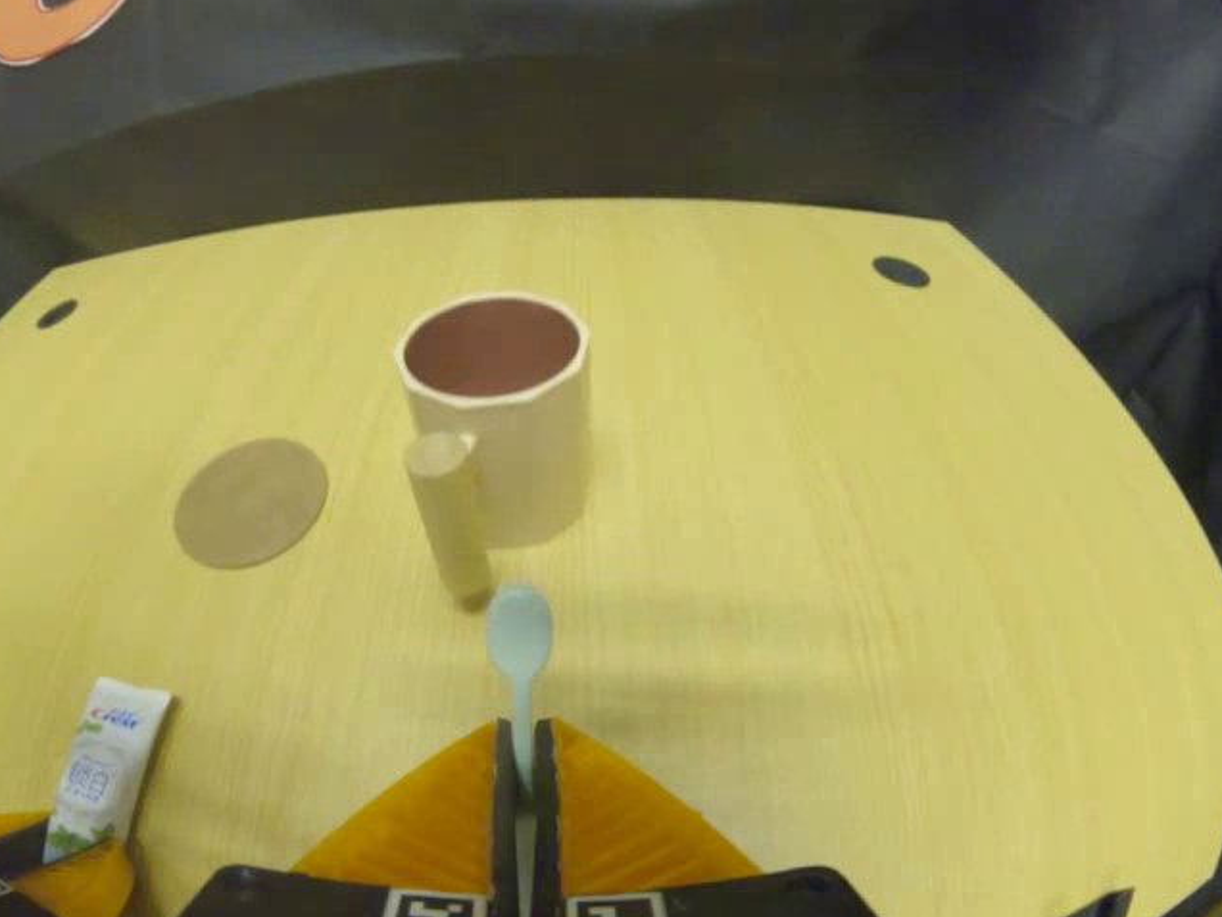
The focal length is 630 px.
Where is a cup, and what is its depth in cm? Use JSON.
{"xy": [494, 352], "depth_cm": 27.4}
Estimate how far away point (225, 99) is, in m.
0.45
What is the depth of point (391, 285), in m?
0.46
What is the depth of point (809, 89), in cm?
39.4
